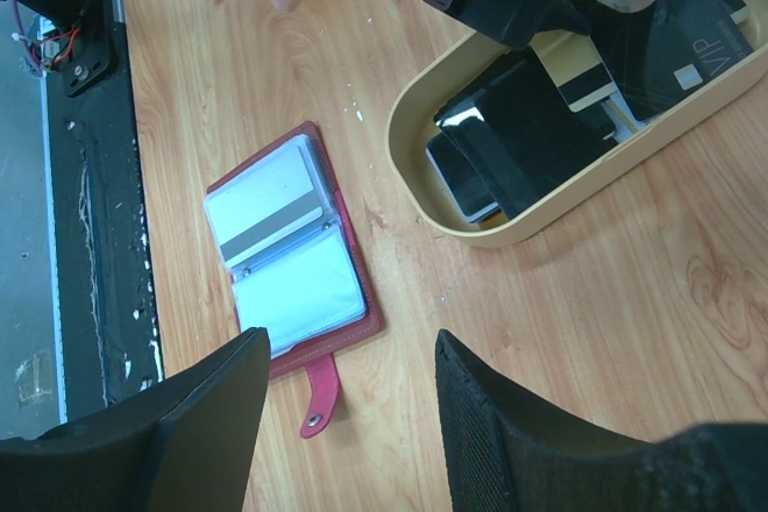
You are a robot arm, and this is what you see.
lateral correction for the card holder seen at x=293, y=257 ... Left
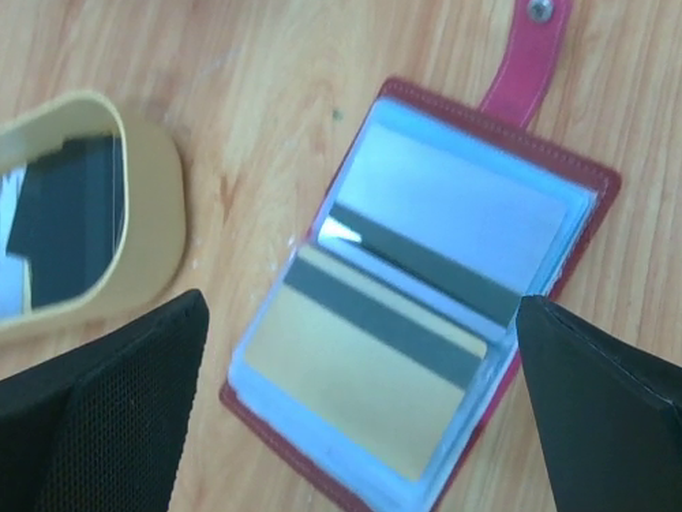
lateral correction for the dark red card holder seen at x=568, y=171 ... Right
